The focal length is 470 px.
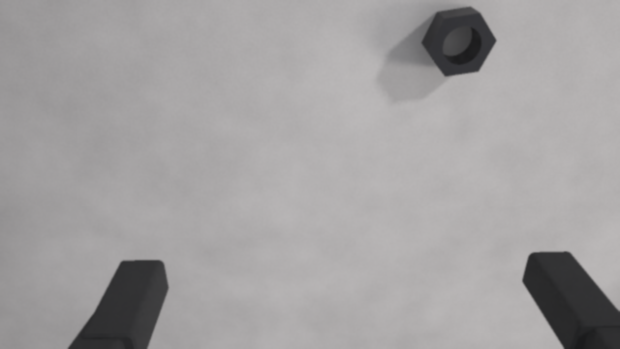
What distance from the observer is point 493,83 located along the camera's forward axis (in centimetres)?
22.7

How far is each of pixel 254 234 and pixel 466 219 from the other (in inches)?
4.76

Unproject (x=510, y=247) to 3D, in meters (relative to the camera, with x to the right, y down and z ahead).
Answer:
(0.118, 0.043, 0.279)

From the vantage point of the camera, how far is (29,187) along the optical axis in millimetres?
253

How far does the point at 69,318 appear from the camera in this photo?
0.303 m

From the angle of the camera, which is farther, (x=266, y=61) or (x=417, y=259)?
(x=417, y=259)

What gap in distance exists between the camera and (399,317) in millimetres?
307

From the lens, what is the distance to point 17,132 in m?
0.236

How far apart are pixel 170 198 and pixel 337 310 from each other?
0.421ft

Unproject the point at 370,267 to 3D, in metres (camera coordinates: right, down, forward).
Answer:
(0.036, 0.056, 0.285)

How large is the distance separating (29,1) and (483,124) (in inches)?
8.56

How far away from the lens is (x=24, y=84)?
224 mm

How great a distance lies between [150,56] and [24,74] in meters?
0.061

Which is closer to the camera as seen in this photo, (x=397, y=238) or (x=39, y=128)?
(x=39, y=128)

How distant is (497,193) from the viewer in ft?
0.851

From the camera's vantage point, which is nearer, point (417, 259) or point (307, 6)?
point (307, 6)

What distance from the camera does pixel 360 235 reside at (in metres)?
0.273
